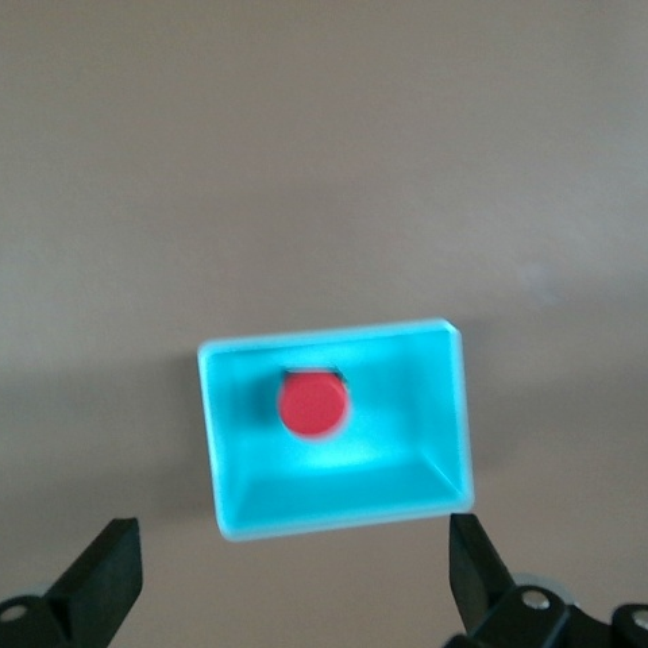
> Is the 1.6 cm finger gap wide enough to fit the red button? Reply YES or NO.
NO.
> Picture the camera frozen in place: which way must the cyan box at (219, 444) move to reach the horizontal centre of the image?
Right.
